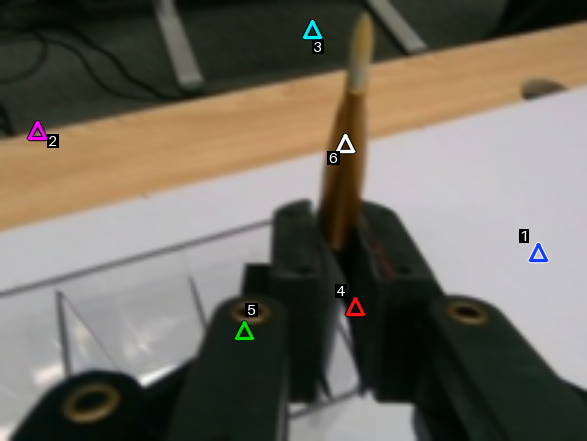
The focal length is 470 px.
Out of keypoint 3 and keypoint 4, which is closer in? keypoint 4
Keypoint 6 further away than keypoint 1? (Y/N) N
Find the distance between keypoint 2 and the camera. approx. 1.242 m
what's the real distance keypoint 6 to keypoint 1 approx. 0.247 m
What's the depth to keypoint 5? approx. 0.067 m
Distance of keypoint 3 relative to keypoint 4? approx. 1.626 m
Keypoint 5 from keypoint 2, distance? approx. 1.384 m
